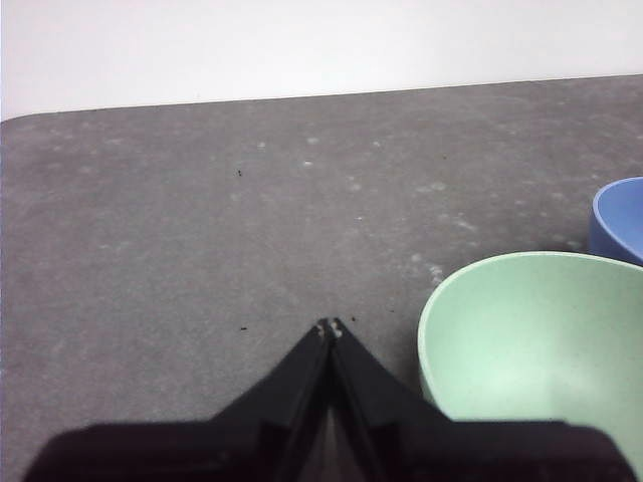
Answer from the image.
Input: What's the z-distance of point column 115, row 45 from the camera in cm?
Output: Around 69.3cm
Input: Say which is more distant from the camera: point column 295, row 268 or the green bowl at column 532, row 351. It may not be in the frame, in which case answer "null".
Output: Point column 295, row 268
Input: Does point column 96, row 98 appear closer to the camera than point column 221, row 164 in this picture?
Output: No
